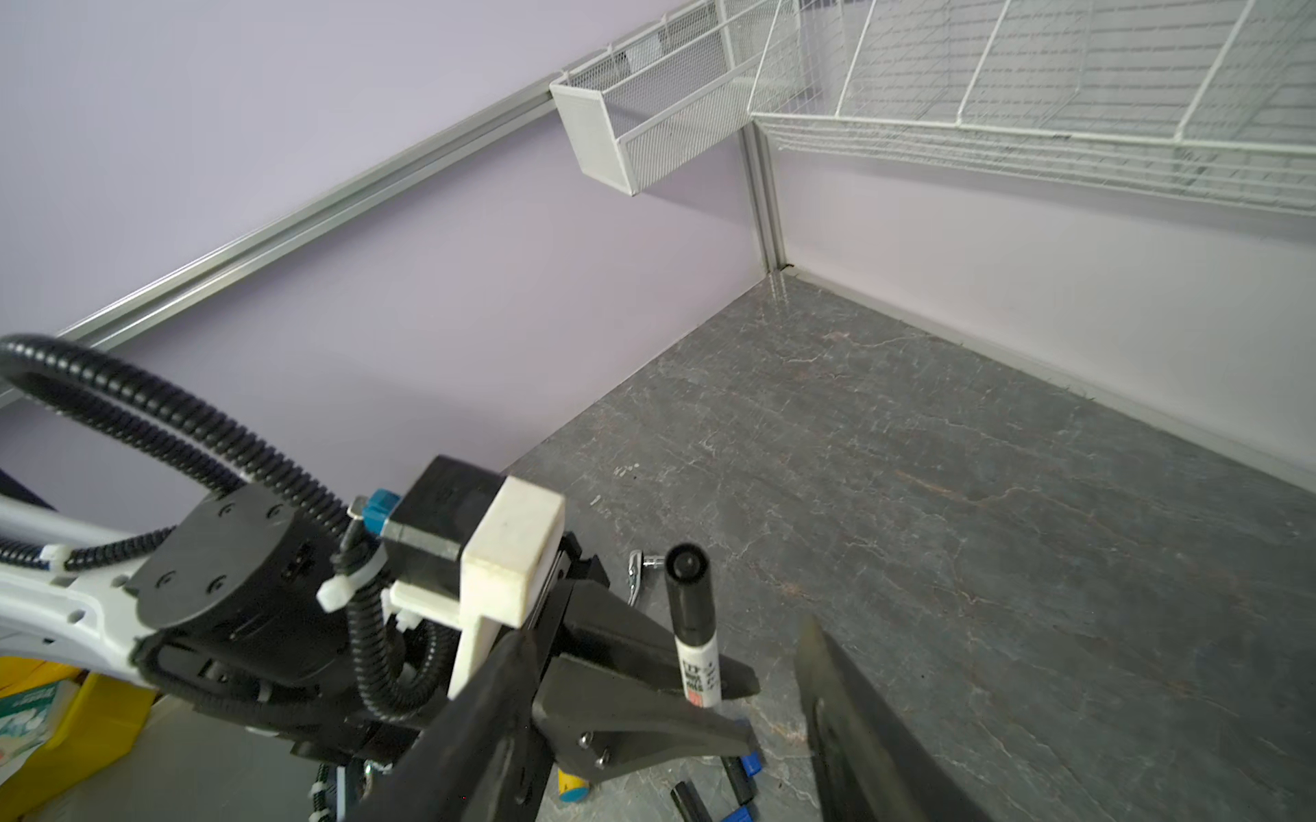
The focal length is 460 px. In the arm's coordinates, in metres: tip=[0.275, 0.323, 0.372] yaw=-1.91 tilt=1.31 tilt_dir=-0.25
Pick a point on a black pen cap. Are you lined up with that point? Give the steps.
Black pen cap: at (689, 590)
Where the gripper would land if lowered vertically: below the image
Offset right in the image ≈ 0.001 m
Offset up in the image ≈ 0.024 m
Image right, in the arm's axes = (cos(yaw), sin(yaw)) = (cos(-1.91), sin(-1.91)) = (-0.333, -0.943)
Image up, in the arm's axes = (-sin(yaw), cos(yaw)) = (0.943, -0.333)
Move = offset right × image right + offset up × image up = 0.001 × (-0.333, -0.943) + 0.024 × (0.943, -0.333) = (0.022, -0.009) m
New position = tip + move = (0.275, 0.323) + (0.022, -0.009) = (0.297, 0.314) m
Length of the move = √(0.022² + (-0.009)²) = 0.024 m
Lined up (within 0.02 m)? 0.024 ≥ 0.02, so no
